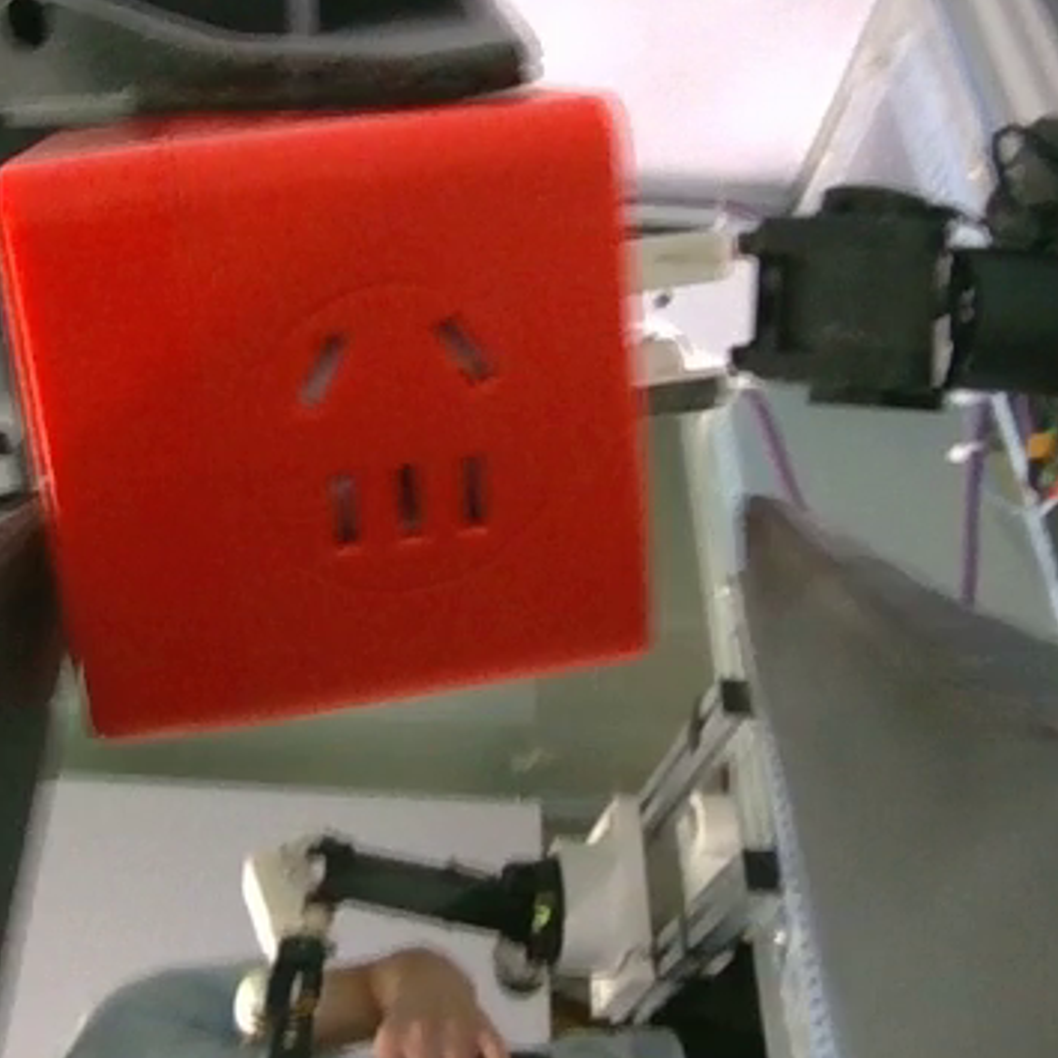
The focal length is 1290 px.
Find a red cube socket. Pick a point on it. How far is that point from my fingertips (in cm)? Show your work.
Where the fingertips would meet: at (409, 509), depth ~ 14.9 cm
Red cube socket: at (312, 294), depth ~ 11.5 cm
Ahead = object depth - fingertip depth = 11.5 - 14.9 = -3.4 cm
Right of the fingertips ~ -0.9 cm
Down from the fingertips ~ -2.3 cm
Distance = sqrt(ahead**2 + right**2 + down**2) = sqrt((-3.4)**2 + (-0.9)**2 + (-2.3)**2) = 4.2 cm
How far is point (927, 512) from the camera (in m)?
0.688
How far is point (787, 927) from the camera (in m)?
0.855
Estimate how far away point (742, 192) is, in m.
0.924
